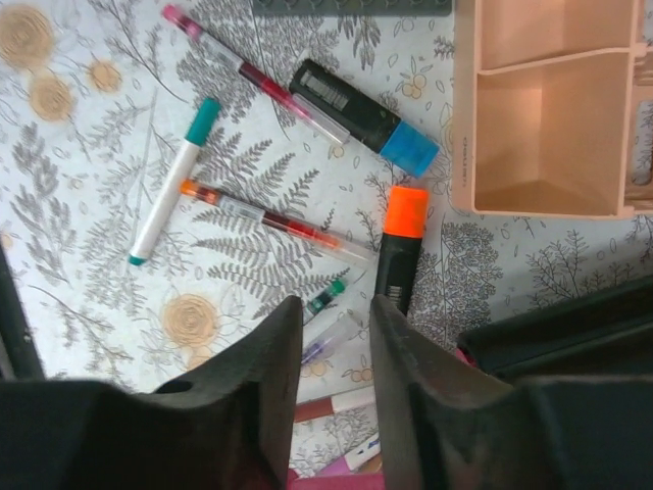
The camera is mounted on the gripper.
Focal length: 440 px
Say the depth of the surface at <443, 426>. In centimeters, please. It's roughly 5 centimeters from the lens.
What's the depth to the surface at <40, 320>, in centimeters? It's roughly 32 centimeters from the lens.
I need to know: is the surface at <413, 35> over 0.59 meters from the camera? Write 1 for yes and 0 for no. 0
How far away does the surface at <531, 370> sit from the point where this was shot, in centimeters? That's 23 centimeters.
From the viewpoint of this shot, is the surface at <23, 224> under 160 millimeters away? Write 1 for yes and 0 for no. 0
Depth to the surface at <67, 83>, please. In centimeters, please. Roughly 29 centimeters.
